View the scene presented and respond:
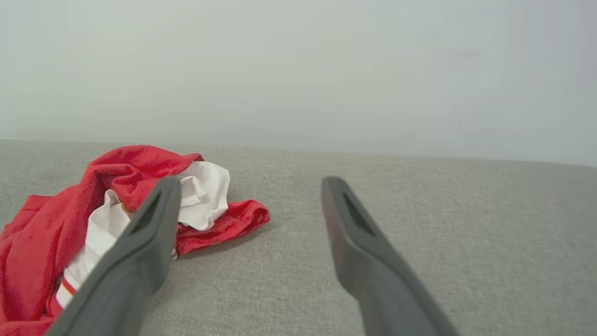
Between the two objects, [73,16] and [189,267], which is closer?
[189,267]

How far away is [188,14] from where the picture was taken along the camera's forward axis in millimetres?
548

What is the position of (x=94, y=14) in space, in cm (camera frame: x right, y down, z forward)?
(-35.1, -26.6, 56.3)

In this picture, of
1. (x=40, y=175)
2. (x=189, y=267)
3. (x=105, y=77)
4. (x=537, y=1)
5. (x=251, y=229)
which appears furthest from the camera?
(x=105, y=77)

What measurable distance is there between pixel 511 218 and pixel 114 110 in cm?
66.6

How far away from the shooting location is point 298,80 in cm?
59.1

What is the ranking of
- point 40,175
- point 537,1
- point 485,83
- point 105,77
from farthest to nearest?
point 105,77 > point 485,83 > point 537,1 > point 40,175

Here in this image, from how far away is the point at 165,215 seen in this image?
87 millimetres

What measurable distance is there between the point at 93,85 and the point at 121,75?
0.072m

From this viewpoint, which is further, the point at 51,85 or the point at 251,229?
the point at 51,85

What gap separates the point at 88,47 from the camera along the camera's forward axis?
0.597 metres

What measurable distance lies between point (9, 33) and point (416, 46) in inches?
28.69

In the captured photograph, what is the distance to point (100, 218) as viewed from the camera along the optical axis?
236 mm

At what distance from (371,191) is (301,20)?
30.4cm

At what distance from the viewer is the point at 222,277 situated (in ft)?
0.900

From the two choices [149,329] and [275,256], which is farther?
[275,256]

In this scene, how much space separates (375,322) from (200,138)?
2.099ft

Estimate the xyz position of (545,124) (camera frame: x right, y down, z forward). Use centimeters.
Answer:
(37.3, -6.7, 58.7)

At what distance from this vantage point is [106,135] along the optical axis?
697mm

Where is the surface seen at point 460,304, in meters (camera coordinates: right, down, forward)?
(0.113, 0.096, 0.265)

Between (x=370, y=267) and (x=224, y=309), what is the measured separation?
0.659 ft

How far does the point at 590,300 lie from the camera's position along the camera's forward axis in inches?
10.85

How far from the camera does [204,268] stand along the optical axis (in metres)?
0.281
